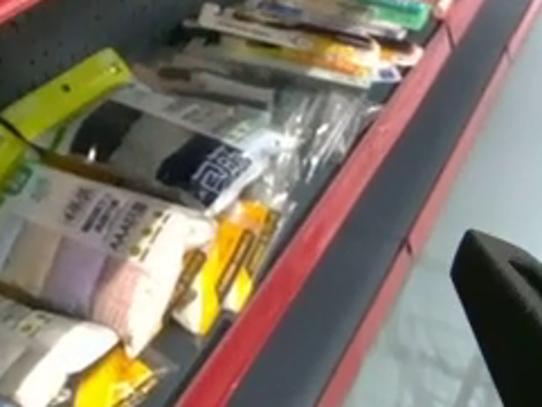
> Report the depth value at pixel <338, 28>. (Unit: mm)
1106 mm
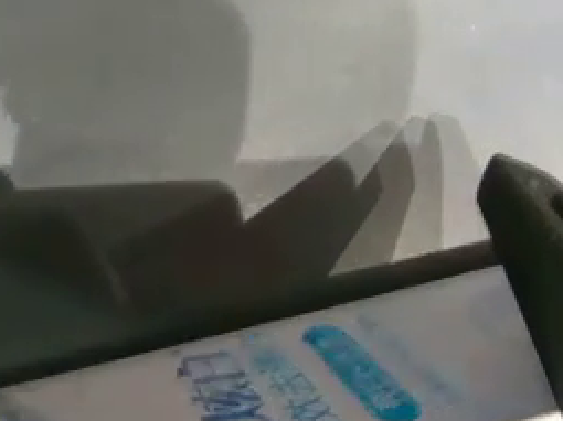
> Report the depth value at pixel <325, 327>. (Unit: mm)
149 mm
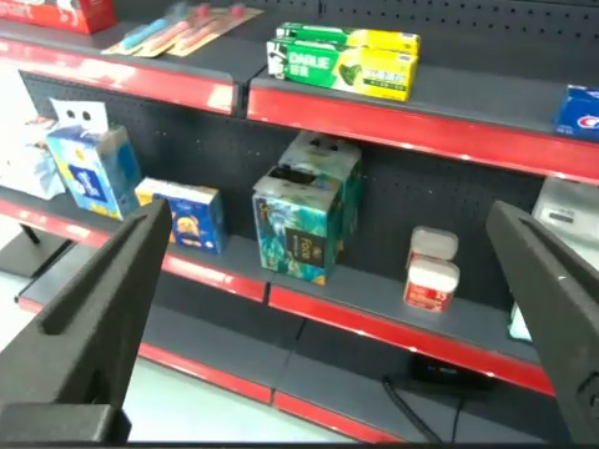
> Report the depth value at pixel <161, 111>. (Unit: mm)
954 mm
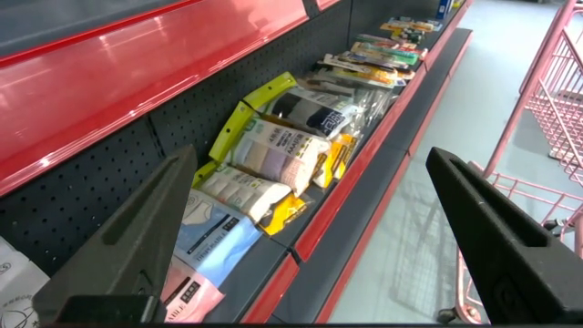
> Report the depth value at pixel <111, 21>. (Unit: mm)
142 mm
